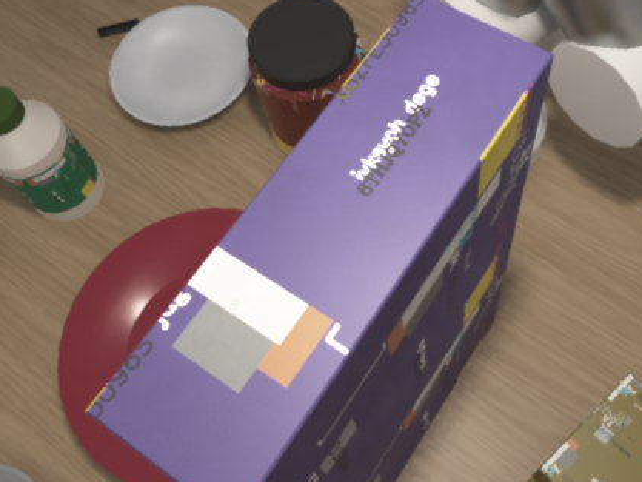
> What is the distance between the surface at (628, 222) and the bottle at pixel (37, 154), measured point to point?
0.413 metres
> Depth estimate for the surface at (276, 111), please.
0.546 metres
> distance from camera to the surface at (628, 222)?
0.556 metres
